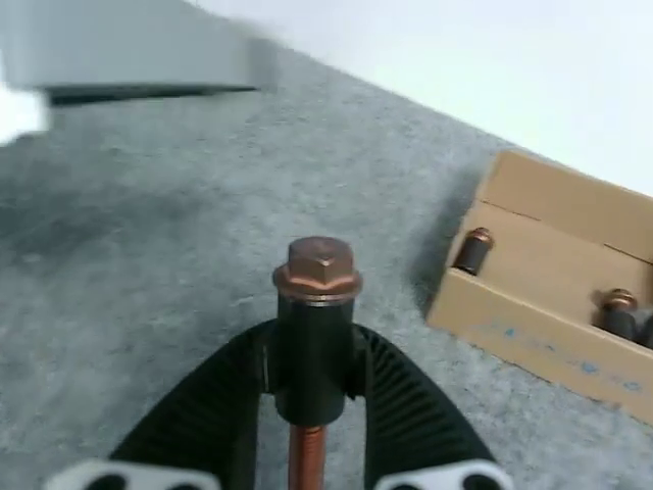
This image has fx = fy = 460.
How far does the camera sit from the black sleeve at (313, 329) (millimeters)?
Depth: 111 mm.

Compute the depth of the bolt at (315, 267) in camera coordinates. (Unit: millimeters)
Close to 109 mm.

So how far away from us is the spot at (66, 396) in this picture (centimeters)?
23.2 cm, roughly.

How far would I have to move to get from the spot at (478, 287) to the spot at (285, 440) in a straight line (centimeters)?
Roughly 12.9 cm.

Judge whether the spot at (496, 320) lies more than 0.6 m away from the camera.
no

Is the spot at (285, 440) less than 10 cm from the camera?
no

